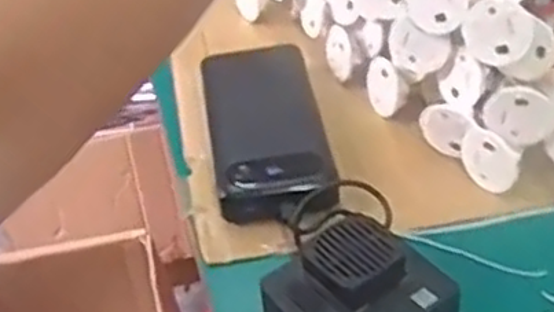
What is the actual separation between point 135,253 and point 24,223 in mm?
192

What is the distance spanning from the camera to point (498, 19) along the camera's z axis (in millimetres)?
488

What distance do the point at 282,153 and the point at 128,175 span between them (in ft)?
2.49

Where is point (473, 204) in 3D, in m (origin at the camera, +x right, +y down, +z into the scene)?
(0.115, 0.028, 0.504)

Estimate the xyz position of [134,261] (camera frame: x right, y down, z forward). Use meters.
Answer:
(-0.190, 0.141, 1.110)

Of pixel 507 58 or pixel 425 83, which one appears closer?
pixel 507 58

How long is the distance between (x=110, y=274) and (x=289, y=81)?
61.8 centimetres

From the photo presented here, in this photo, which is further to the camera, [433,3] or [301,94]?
[301,94]

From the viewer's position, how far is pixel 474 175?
50.9 cm

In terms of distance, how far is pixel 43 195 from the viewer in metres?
1.18

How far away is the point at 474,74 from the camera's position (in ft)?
1.71

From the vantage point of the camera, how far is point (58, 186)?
1185 millimetres

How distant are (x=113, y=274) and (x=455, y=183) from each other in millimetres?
694

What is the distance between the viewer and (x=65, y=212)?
1.21m

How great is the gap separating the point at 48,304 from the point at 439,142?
75.8 centimetres

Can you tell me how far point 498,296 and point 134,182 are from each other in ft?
2.83

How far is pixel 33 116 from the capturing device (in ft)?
0.94

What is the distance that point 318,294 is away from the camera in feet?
1.37

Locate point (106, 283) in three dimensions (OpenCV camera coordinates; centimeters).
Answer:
(-23.0, 17.3, 112.3)

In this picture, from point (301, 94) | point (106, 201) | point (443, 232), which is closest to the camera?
point (443, 232)

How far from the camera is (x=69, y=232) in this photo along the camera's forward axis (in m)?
1.22

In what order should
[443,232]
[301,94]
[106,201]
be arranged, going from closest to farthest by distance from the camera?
[443,232] → [301,94] → [106,201]

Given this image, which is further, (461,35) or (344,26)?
(344,26)
